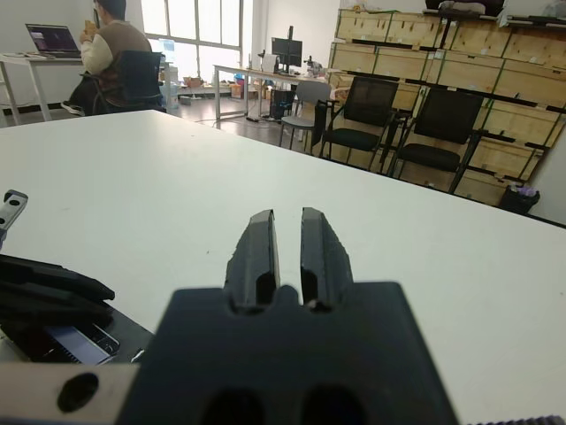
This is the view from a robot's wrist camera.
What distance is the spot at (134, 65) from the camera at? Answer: about 2049 millimetres
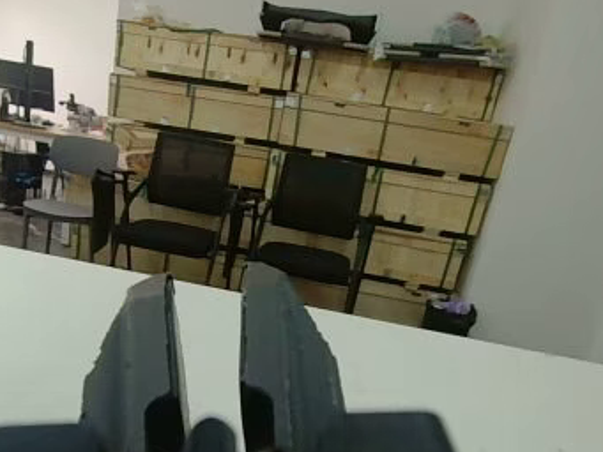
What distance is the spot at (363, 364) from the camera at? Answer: about 491 millimetres
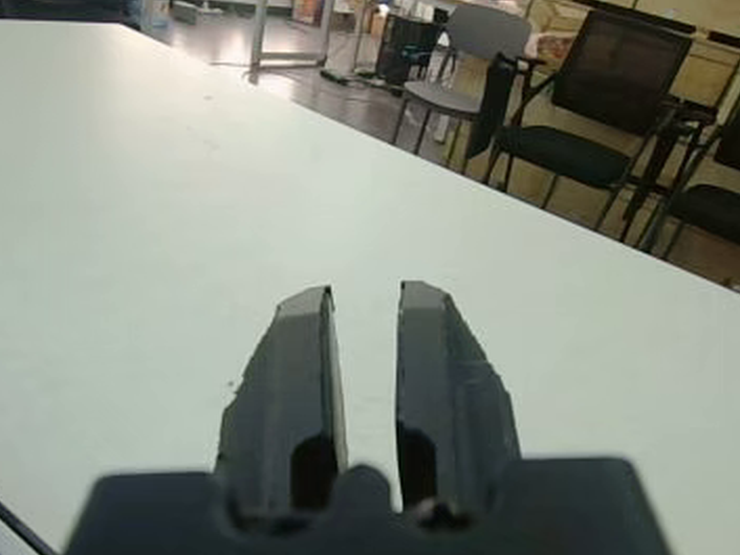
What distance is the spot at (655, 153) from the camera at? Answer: about 2472 millimetres
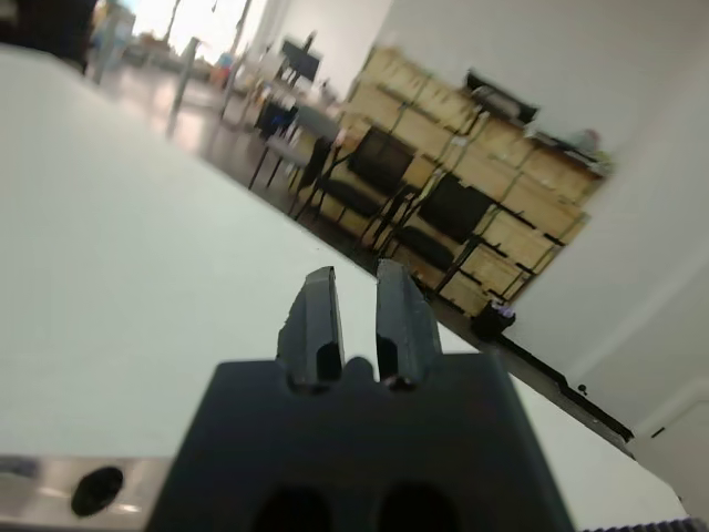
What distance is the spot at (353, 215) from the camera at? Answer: about 2913 millimetres
